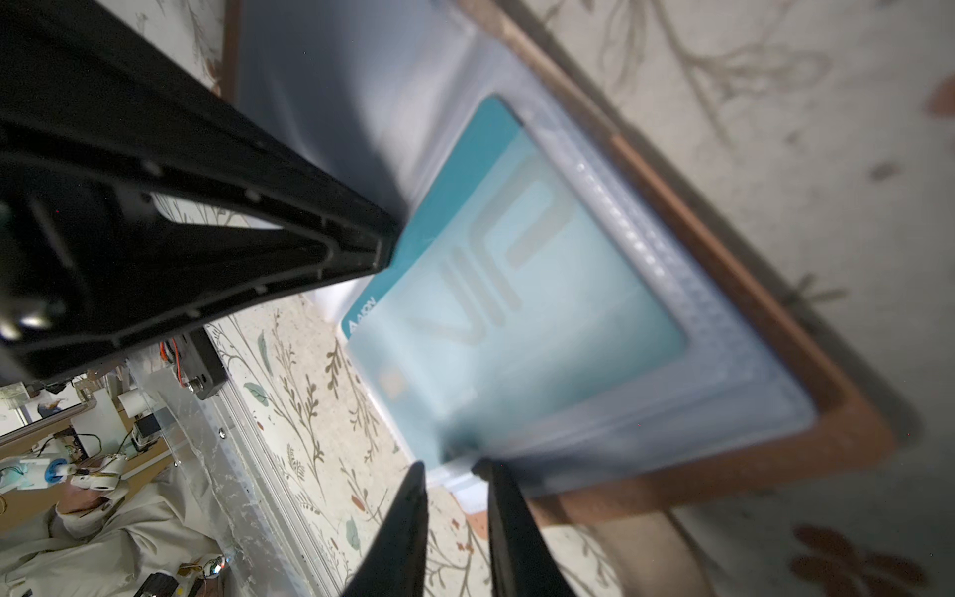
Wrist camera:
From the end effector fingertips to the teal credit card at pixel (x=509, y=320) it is 5.0 cm.
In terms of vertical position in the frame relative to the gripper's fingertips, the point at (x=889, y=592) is further down.
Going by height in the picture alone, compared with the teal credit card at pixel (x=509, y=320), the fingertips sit lower.
